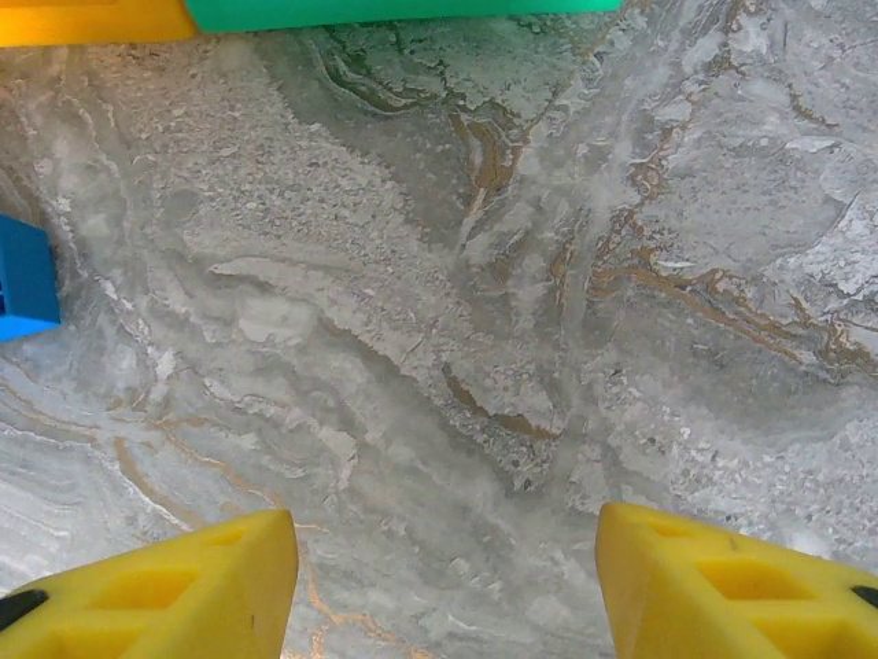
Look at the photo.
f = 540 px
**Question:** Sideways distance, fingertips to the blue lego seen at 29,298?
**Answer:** Left 12.5 centimetres.

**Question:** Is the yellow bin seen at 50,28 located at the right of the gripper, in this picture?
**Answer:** No.

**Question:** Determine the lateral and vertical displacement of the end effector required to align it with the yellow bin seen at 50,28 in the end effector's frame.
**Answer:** Left 11.5 centimetres, up 8.5 centimetres.

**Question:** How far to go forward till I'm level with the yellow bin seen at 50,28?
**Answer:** Roughly 10.9 centimetres.

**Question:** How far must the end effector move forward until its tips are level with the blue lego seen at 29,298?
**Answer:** Roughly 8.0 centimetres.

